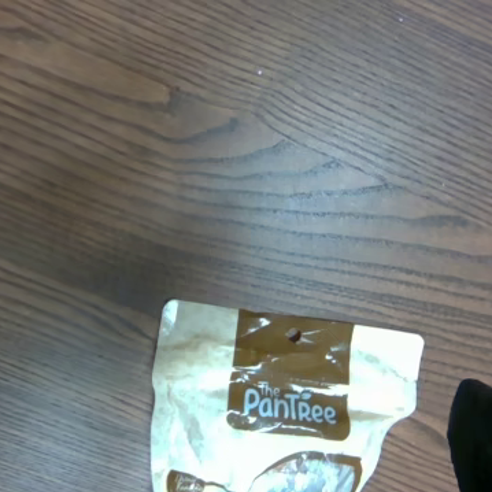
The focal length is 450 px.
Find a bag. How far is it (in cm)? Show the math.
Pixel: (287, 389)
Endpoints: (155, 395), (390, 425)
Span in pixels = √((390 - 155)² + (425 - 395)²) = 237 px
Physical span ≈ 14.7 cm
Depth = focal length × physical span / span in pixels = 450 × 14.7 / 237 = 27.9 cm
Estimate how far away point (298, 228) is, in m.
0.255
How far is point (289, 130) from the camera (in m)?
0.246
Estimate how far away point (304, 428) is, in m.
0.274
